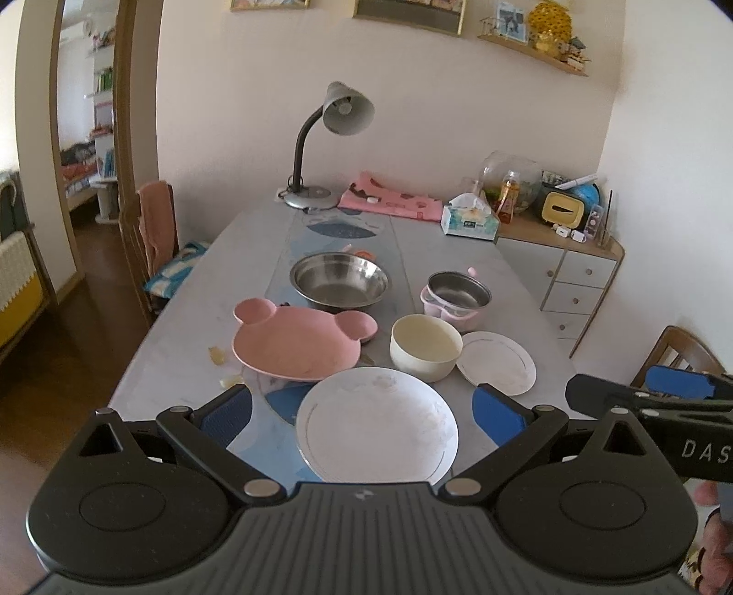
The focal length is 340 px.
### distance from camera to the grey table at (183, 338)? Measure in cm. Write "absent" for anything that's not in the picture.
52.5

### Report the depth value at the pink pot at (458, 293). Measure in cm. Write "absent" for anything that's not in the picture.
66.4

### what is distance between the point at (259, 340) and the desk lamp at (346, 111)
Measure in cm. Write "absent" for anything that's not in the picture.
67.7

